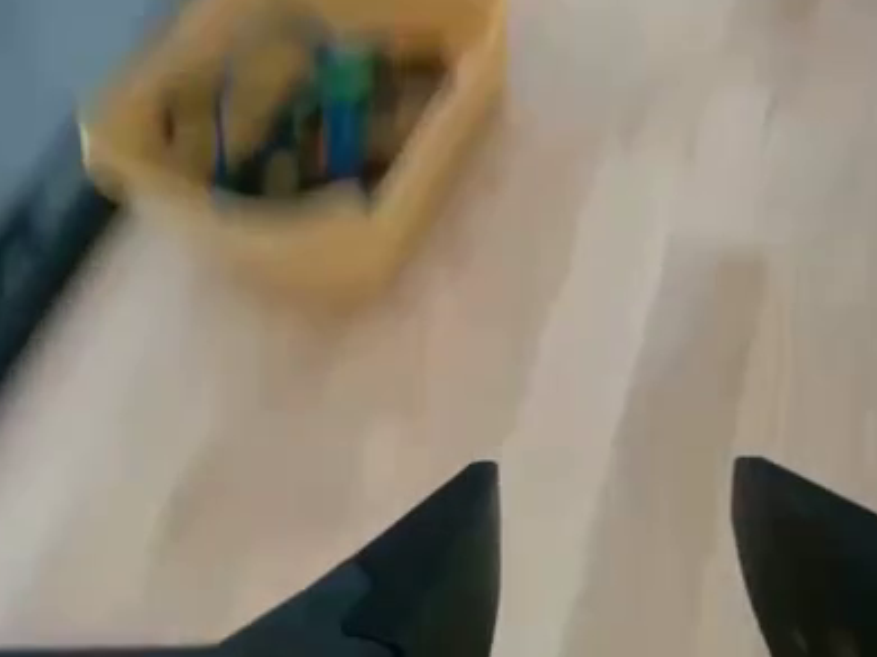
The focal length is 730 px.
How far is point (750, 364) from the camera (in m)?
0.32
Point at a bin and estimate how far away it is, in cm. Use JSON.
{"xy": [321, 245], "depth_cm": 30.7}
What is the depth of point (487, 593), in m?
0.09
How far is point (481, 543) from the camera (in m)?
0.09
